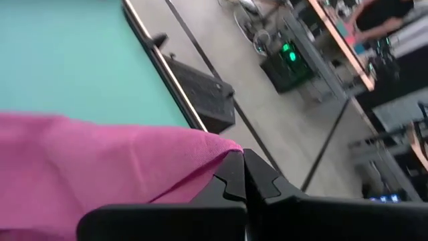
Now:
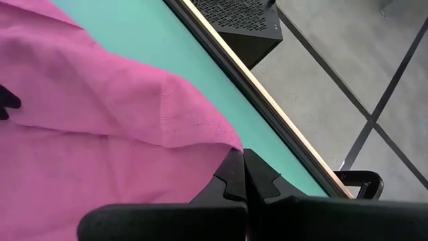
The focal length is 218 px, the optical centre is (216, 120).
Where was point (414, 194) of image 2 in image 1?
out of view
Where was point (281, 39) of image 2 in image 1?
[233, 123]
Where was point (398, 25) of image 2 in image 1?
[315, 126]
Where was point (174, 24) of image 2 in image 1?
[173, 107]
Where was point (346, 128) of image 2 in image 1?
hidden
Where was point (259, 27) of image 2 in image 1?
[219, 112]
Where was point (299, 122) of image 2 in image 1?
hidden
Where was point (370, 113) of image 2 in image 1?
hidden
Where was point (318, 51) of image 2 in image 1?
[259, 135]
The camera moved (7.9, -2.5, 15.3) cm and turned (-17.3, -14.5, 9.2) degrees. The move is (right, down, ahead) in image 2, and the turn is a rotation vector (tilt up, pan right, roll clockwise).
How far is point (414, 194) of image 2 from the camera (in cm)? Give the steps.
Same point in image 1: out of view, so can't triangulate
Estimated depth ≈ 168.5 cm
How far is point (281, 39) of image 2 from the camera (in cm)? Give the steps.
Same point in image 1: (233, 123)
Lens distortion: small
Corrected for the turn = (233, 123) rotated by (17.3, 14.5, -9.2) degrees = (288, 46)
Disparity in x = 288 − 281 = 7 px, too small to triangulate
Estimated depth ≈ 78.1 cm
